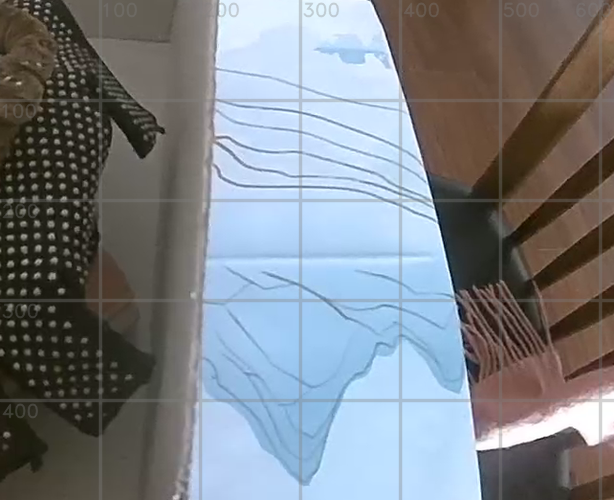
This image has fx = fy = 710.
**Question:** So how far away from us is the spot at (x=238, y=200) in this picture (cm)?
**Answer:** Around 29.4 centimeters

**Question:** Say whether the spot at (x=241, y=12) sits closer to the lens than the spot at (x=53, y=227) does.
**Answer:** No

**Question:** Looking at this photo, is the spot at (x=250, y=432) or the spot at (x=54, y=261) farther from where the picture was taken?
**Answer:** The spot at (x=250, y=432)

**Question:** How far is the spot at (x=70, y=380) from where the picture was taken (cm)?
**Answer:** Around 14.8 centimeters

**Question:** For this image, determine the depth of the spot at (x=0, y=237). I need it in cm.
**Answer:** Around 15.1 centimeters

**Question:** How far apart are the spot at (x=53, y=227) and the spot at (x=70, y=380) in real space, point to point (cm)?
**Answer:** Around 3.5 centimeters

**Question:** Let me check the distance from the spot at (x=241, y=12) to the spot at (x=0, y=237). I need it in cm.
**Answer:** Around 24.2 centimeters

